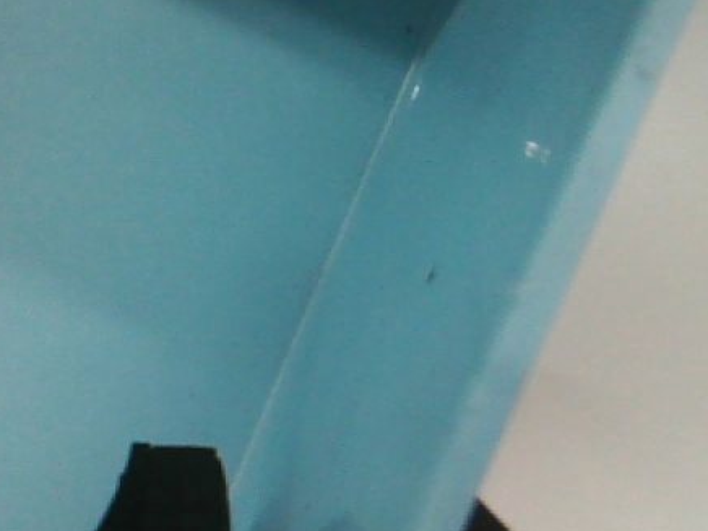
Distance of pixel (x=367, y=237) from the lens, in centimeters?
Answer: 15.2 centimeters
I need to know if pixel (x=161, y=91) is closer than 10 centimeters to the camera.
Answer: No
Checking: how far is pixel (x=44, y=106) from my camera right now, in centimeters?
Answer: 18.7 centimeters
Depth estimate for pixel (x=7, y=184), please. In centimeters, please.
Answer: 18.5 centimeters
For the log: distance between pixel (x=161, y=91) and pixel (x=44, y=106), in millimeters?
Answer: 28 millimeters
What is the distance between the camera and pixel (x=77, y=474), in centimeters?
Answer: 18.2 centimeters
